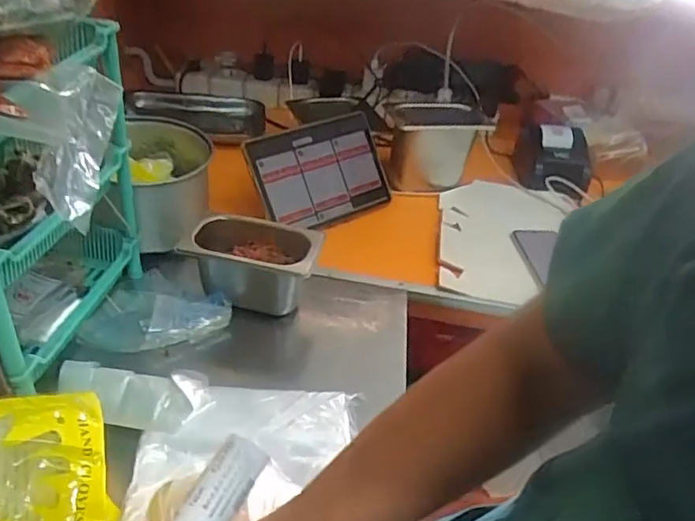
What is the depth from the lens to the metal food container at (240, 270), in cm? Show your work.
Edges: (176, 245), (308, 276)
True size parallel to the image plane ≈ 18.2 cm
Apparent size = √((308 - 176)² + (276 - 245)²) = 136 px
Focal length ≈ 580 px
Depth = focal length × true size / apparent size = 580 × 18.2 / 136 = 77.6 cm
